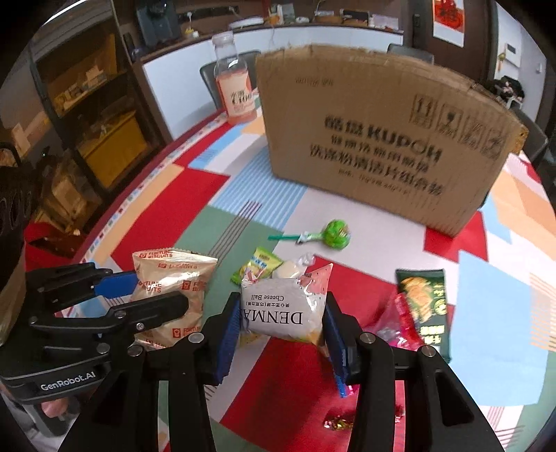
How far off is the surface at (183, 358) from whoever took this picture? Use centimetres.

~6.0 cm

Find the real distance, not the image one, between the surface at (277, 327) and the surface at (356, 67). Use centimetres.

~17.4 cm

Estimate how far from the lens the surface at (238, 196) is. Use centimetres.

~25.8 cm

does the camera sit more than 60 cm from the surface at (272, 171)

no

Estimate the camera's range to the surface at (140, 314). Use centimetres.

~9.3 cm

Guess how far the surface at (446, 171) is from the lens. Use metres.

~0.134 m

